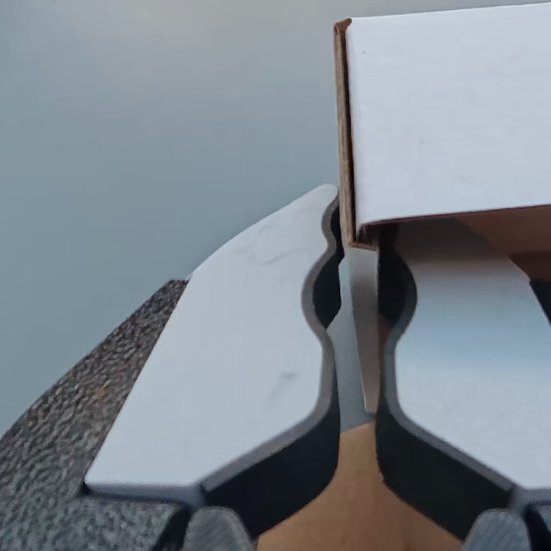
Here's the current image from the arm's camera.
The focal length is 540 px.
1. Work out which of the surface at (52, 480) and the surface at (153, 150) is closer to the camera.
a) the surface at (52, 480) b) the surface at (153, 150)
a
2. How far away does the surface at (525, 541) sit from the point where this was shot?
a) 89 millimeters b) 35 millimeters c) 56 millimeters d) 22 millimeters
c
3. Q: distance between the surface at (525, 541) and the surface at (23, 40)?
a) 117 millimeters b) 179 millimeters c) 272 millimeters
c
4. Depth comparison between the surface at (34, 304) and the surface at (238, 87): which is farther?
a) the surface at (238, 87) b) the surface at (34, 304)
a
